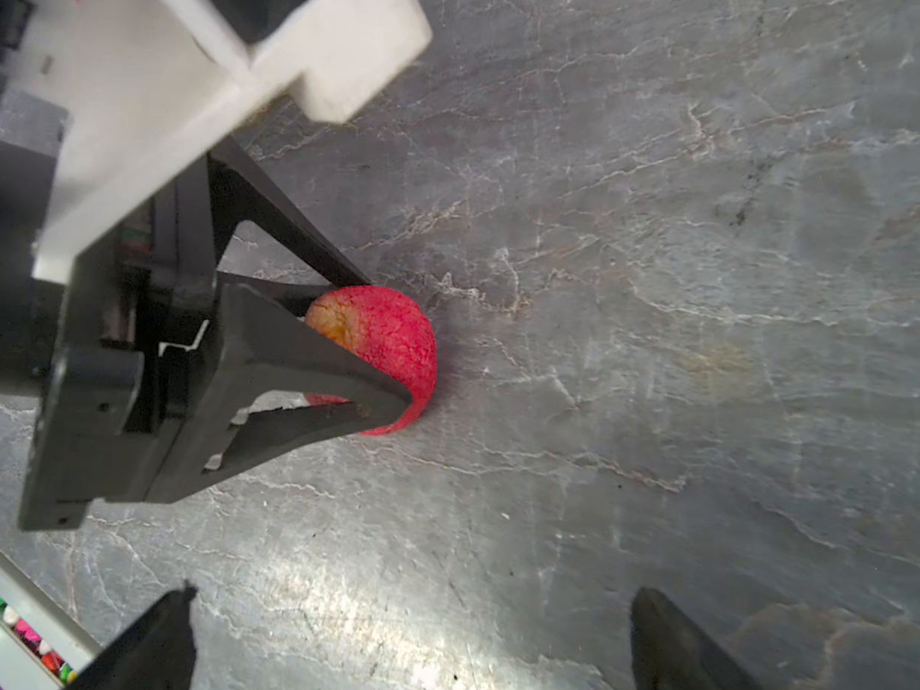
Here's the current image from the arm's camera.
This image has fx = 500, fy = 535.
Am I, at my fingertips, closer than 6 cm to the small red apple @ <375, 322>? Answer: no
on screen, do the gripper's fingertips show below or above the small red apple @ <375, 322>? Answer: below
